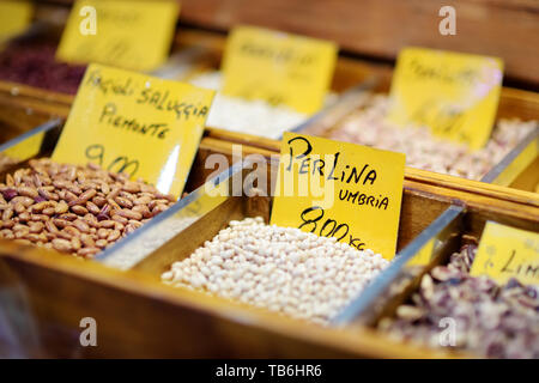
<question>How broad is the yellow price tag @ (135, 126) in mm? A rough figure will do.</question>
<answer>About 90 mm.</answer>
